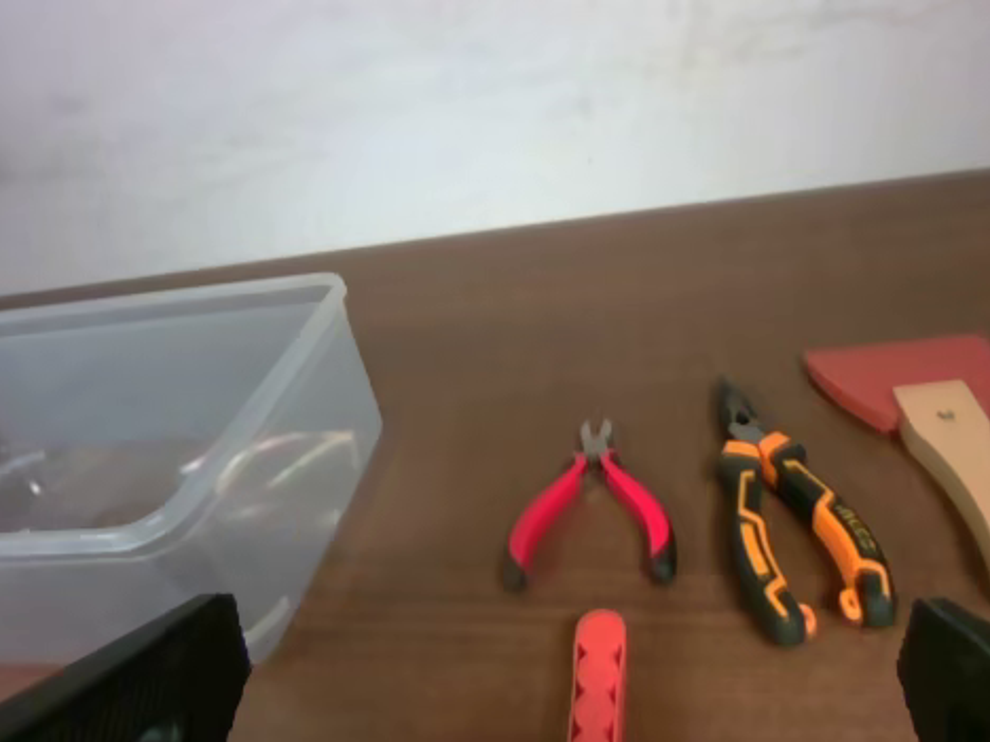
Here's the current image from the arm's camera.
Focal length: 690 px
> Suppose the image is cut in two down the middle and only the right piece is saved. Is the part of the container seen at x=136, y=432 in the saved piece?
No.
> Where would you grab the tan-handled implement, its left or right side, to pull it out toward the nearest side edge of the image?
Right.
